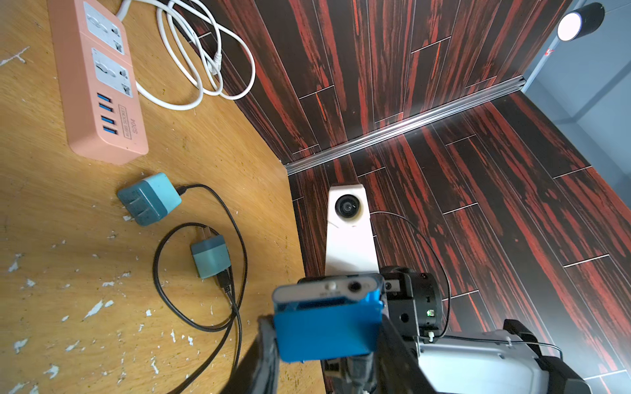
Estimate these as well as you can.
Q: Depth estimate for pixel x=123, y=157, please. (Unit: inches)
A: 8.7 inches.
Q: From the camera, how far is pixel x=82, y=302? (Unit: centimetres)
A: 17.3 centimetres.
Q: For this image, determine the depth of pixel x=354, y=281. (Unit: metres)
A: 0.094 metres.
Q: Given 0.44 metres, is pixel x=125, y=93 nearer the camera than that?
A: Yes.
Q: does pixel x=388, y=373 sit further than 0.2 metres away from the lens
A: No.
